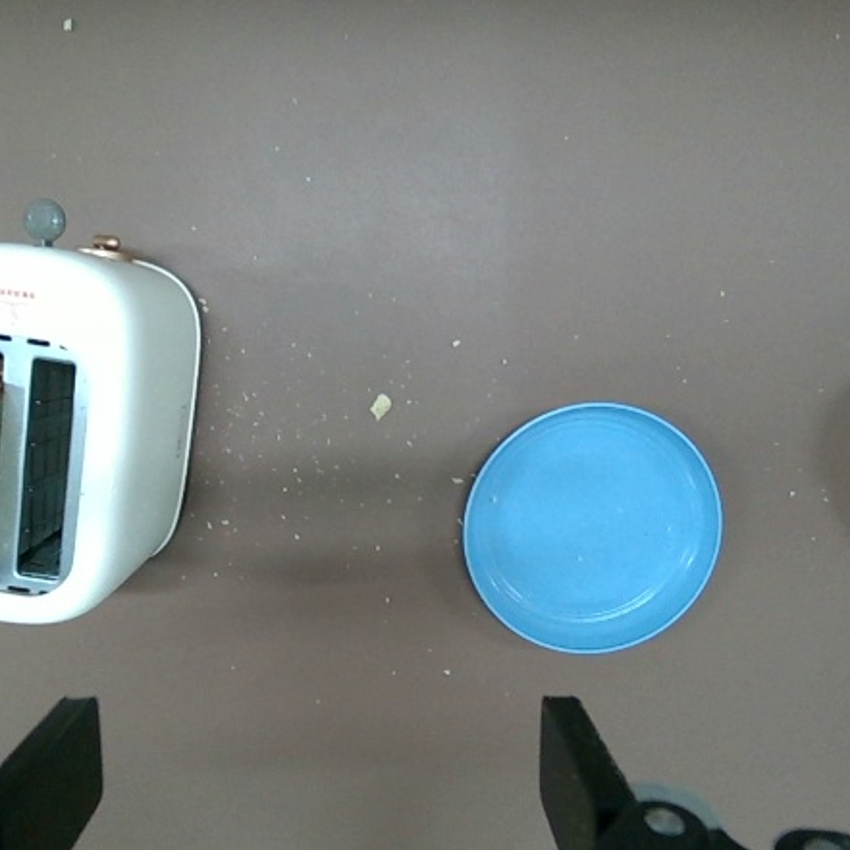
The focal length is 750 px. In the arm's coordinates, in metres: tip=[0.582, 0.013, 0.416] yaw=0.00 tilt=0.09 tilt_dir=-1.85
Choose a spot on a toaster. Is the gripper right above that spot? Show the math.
Toaster: at (91, 330)
Where the gripper would land: (370, 417)
Error right in the picture ≈ -0.149 m
Error up in the picture ≈ 0.076 m
Picture right, in the arm's axes = (cos(yaw), sin(yaw)) = (cos(0.00), sin(0.00)) = (1.000, 0.000)
Picture up, in the arm's axes = (-sin(yaw), cos(yaw)) = (0.000, 1.000)
Move = error right * picture right + error up * picture up = -0.149 * (1.000, 0.000) + 0.076 * (0.000, 1.000) = (-0.149, 0.076) m
Target = tip + move = (0.582, 0.013) + (-0.149, 0.076) = (0.433, 0.089) m
Distance to move = sqrt((-0.149)^2 + 0.076^2) = 0.167 m
Lined up (within 0.02 m)? 0.167 >= 0.02, so no
